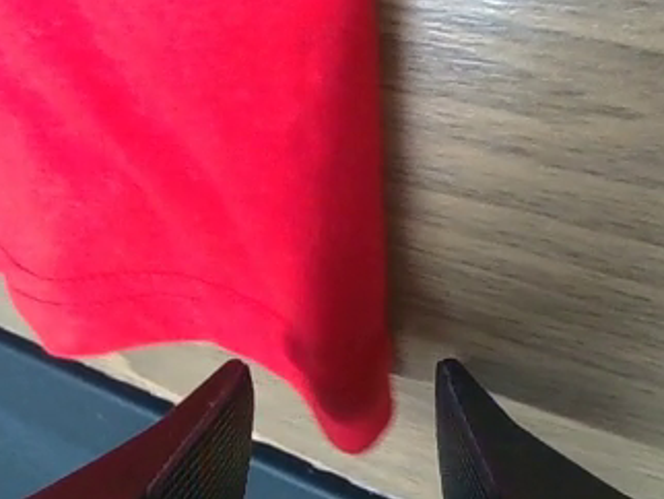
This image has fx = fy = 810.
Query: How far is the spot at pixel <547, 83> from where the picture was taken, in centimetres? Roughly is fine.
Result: 11 cm
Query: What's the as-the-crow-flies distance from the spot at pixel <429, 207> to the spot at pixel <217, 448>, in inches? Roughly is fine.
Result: 2 in
